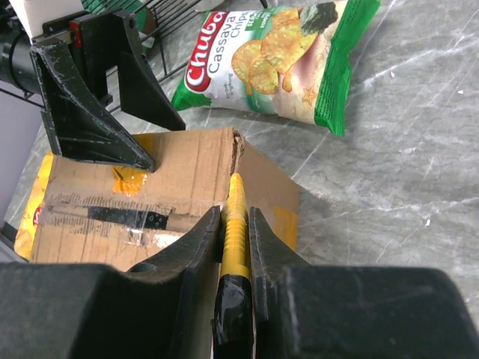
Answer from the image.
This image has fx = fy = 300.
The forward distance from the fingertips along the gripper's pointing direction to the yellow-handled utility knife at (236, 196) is 0.8 cm.
